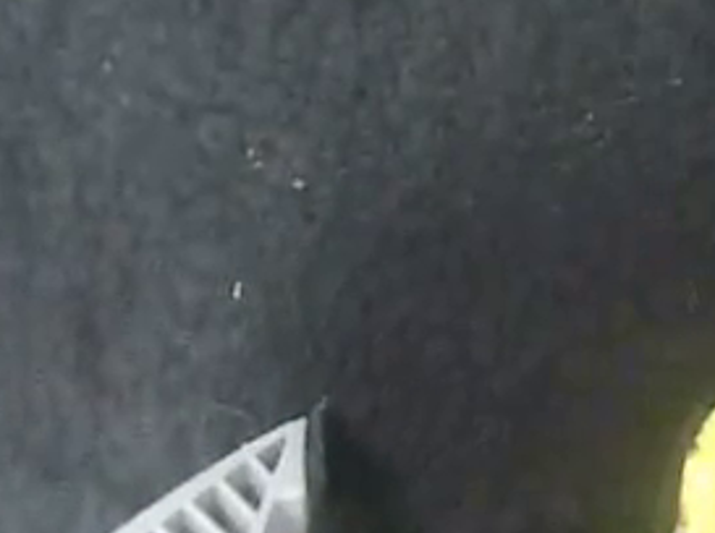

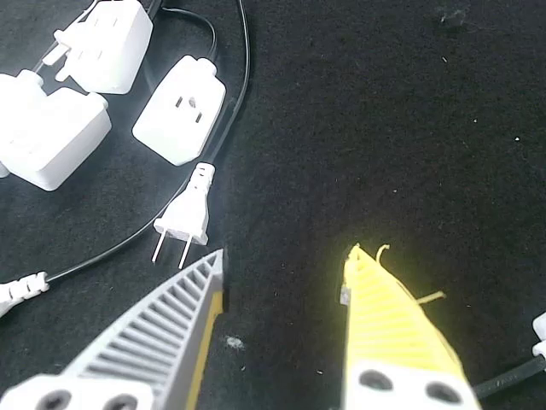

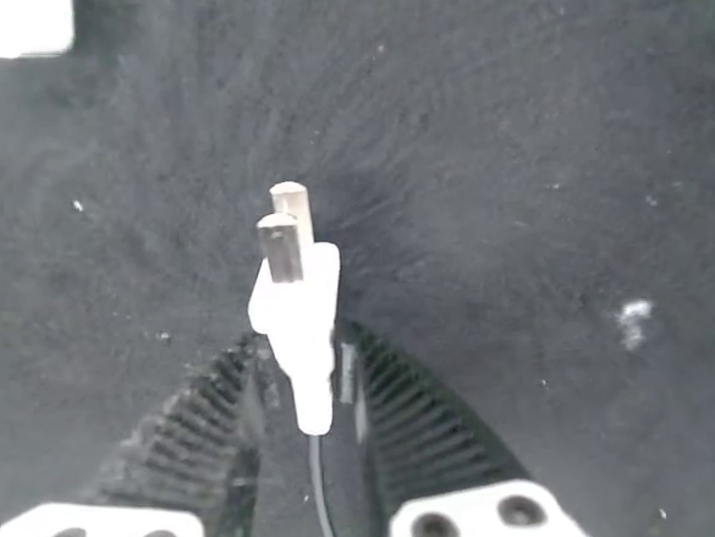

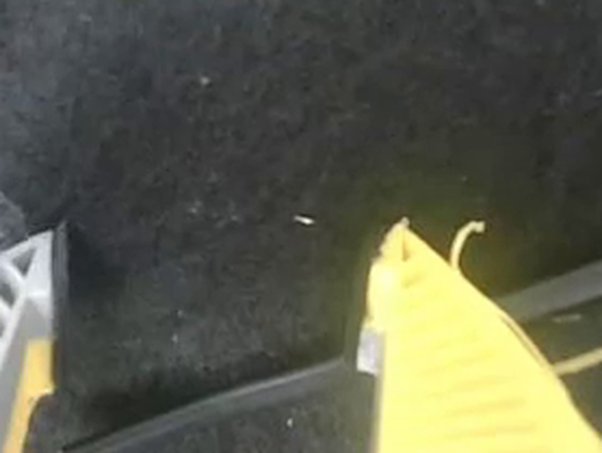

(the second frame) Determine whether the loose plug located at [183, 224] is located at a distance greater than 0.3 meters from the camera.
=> No.
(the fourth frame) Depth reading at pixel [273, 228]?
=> Approx. 0.122 meters.
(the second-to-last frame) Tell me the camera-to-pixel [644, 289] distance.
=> Approx. 0.128 meters.
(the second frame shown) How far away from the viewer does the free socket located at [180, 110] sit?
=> Approx. 0.184 meters.
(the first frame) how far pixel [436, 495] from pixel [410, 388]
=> Approx. 0.012 meters.
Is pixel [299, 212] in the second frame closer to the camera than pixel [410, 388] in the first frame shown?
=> No.
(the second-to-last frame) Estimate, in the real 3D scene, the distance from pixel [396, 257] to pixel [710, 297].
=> Approx. 0.073 meters.
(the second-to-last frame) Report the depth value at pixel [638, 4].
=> Approx. 0.106 meters.
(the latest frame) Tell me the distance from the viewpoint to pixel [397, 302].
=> Approx. 0.113 meters.
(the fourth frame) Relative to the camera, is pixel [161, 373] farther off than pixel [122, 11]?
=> Yes.
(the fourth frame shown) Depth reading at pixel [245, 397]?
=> Approx. 0.132 meters.
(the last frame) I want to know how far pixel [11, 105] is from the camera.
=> Approx. 0.109 meters.
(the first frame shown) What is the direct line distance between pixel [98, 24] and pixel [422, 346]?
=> Approx. 0.045 meters.
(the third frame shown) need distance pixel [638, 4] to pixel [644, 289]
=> Approx. 0.060 meters.
